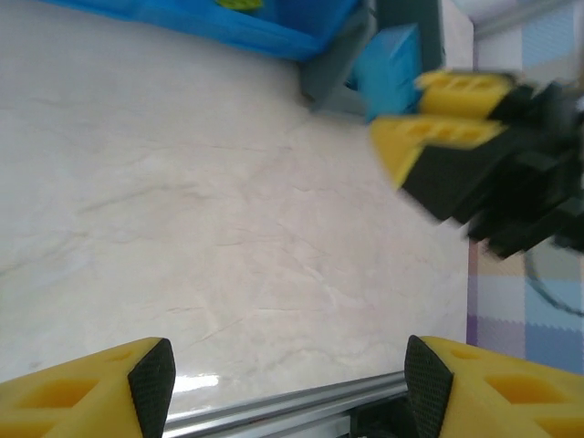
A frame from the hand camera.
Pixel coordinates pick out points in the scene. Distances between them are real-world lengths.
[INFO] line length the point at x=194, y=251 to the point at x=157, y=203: 0.06 meters
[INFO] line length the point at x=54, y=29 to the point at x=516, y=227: 0.34 meters
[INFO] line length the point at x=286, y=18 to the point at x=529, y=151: 0.33 meters
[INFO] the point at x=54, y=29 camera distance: 0.27 meters
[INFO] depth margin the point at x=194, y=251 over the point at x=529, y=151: 0.18 meters
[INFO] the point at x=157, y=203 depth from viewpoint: 0.32 meters
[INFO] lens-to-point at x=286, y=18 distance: 0.40 meters
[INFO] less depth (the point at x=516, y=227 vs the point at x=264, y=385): the point at x=516, y=227
